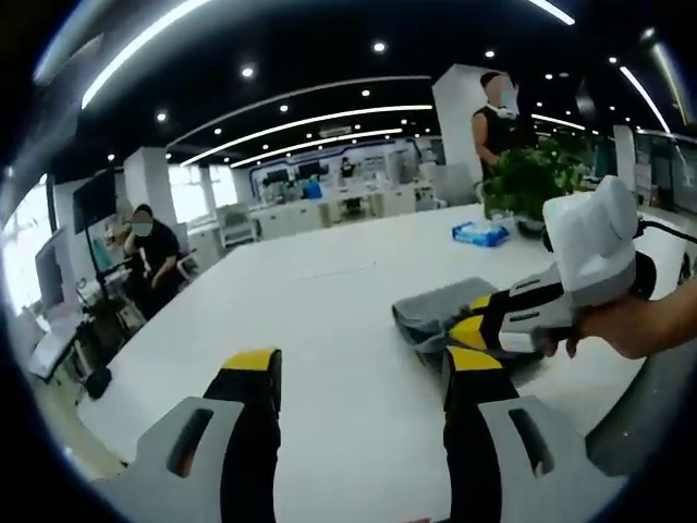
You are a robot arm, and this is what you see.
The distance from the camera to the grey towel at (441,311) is 0.309 m.
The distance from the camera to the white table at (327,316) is 0.426 m.
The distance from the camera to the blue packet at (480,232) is 0.620 m.
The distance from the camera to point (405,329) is 0.310 m.
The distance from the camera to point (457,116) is 3.053 m.
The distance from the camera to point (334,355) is 0.320 m.
